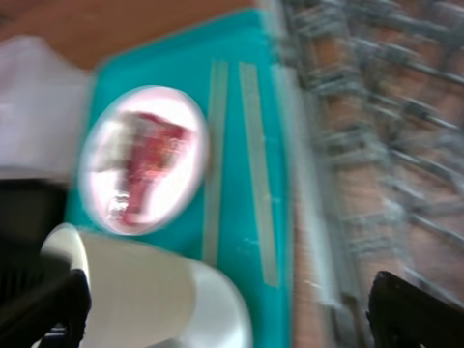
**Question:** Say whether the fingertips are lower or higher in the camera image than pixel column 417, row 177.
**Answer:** In the camera image, the fingertips appear lower than pixel column 417, row 177.

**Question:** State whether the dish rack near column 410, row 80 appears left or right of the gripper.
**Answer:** From what I can see, right.

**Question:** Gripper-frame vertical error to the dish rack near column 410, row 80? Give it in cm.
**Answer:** The gripper should go 3.1cm up.

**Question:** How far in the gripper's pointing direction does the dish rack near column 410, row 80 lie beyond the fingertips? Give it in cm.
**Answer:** Approx. 20.9cm.

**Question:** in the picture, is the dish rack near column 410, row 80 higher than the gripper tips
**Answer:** Yes.

